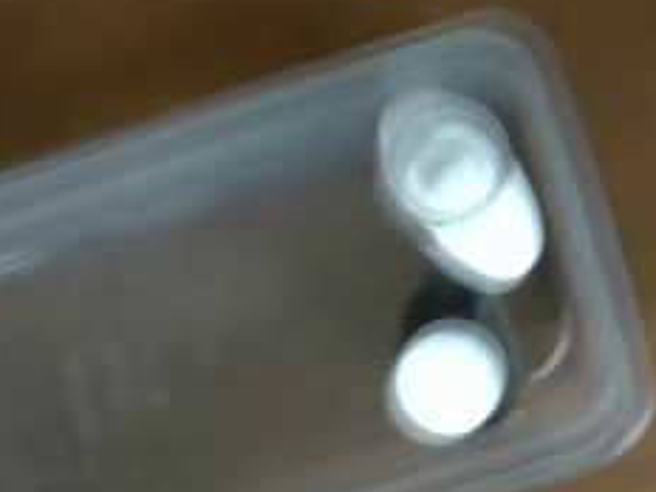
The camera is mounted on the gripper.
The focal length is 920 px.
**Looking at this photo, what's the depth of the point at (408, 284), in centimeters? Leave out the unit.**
36.7

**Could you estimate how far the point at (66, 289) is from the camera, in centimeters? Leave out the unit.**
40.1

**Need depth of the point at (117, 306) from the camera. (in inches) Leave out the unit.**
15.6

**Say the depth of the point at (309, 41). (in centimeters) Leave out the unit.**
37.6

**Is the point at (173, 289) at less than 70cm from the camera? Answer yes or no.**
yes

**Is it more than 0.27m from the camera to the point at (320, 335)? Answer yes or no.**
yes

